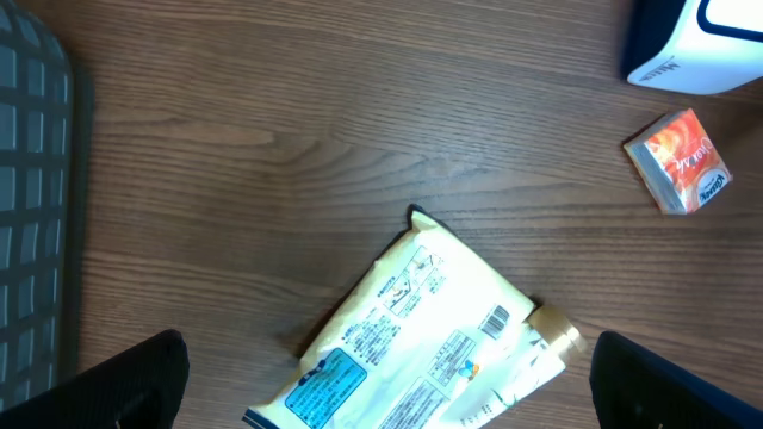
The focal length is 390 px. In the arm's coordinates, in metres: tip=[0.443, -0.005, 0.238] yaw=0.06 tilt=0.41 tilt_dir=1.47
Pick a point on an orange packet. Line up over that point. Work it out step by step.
Orange packet: at (684, 173)
Going straight down, the gripper lands at: (363, 239)
Offset right in the image ≈ 0.264 m
Offset up in the image ≈ 0.059 m
Image right, in the arm's axes = (cos(yaw), sin(yaw)) = (cos(0.06), sin(0.06)) = (0.998, 0.060)
Image up, in the arm's axes = (-sin(yaw), cos(yaw)) = (-0.060, 0.998)
Move = offset right × image right + offset up × image up = 0.264 × (0.998, 0.060) + 0.059 × (-0.060, 0.998) = (0.260, 0.075) m
Target = tip + move = (0.443, -0.005) + (0.260, 0.075) = (0.703, 0.070) m
Distance to move = √(0.260² + 0.075²) = 0.271 m
Lined up to begin with (within 0.02 m)? 0.271 ≥ 0.02, so no
